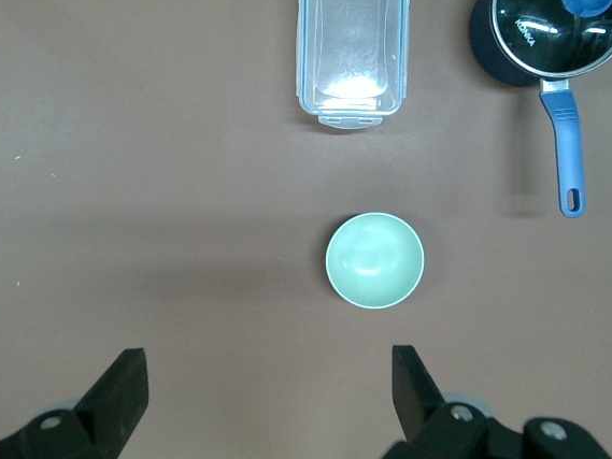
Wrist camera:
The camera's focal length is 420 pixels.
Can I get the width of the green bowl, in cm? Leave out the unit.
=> 13.8
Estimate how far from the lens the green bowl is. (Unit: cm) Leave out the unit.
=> 60.9
